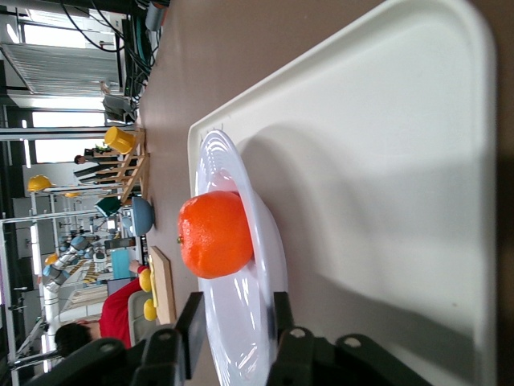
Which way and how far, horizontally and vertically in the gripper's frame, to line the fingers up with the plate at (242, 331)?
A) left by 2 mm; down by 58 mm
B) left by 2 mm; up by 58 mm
A) left by 2 mm; down by 58 mm

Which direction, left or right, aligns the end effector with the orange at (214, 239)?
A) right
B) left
B) left

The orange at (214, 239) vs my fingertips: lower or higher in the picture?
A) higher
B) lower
A) higher

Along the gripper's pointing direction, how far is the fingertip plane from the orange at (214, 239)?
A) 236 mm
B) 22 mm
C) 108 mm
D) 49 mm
D) 49 mm

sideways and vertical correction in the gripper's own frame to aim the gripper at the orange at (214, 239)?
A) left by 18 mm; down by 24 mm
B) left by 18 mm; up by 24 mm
B) left by 18 mm; up by 24 mm

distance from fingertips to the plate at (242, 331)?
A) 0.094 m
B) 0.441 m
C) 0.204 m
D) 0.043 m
A) 0.094 m

